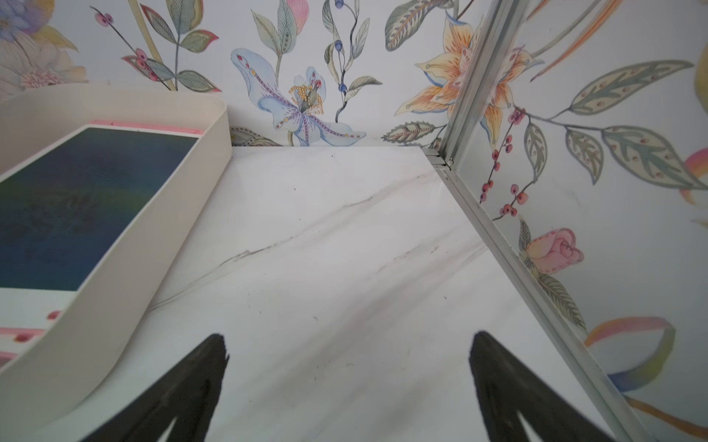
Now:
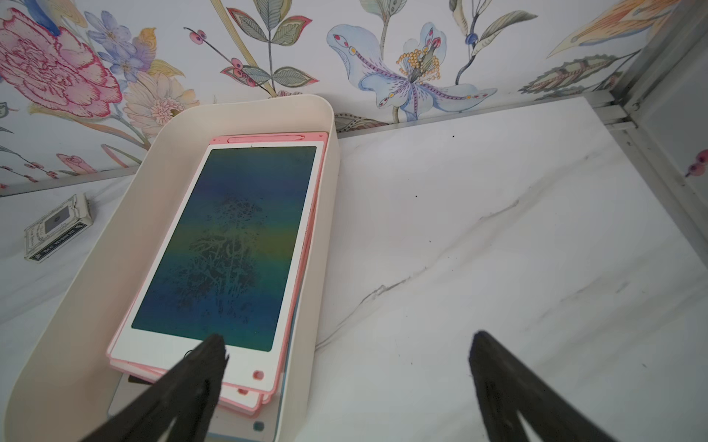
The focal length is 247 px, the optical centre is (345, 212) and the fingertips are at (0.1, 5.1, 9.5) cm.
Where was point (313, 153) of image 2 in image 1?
[195, 141]
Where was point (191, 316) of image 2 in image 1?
out of view
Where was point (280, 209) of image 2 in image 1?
[150, 176]
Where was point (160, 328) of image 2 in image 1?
out of view
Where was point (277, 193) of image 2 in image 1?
[152, 165]
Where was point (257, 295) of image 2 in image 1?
[87, 242]
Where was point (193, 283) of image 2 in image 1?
[0, 231]
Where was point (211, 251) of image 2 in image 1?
[44, 204]
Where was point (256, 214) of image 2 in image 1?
[121, 178]
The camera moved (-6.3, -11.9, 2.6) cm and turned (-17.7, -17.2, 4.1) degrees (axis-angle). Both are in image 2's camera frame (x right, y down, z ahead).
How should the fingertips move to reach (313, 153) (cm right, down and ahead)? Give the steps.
In image 1: (195, 141)
Lens distortion: small
Corrected for the turn = (195, 141) rotated by (17.7, 17.2, -4.1) degrees = (264, 73)
Shift in y = 73 - 153 = -80 px
Pixels from centre = 73 - 212 = -139 px
Depth = (focal length × move down - pixels from centre × move ahead) / shift = (247 × (-11.9) - (-139) × 2.6) / (-80) = (-2939.3 - (-361.4)) / (-80) = -2577.9 / (-80) = 32.2 cm
Right of the camera ≈ -4.1 cm
Down from the camera ≈ -7.2 cm
From the fingertips = (right, down, depth) - fingertips = (-4.1, -7.2, 32.2) - (0.1, 5.1, 9.5) = (-4.2, -12.3, 22.7) cm
Is that point where the fingertips would close? no
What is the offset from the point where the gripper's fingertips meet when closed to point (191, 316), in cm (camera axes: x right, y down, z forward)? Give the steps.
In image 1: out of view, so can't triangulate
Estimated depth ≈ 25.4 cm
Right of the camera ≈ -15.8 cm
Down from the camera ≈ 10.0 cm
From the fingertips = (right, down, depth) - fingertips = (-15.8, 10.0, 25.4) - (0.1, 5.1, 9.5) = (-15.9, 4.9, 15.9) cm
Is that point where the fingertips would close? no
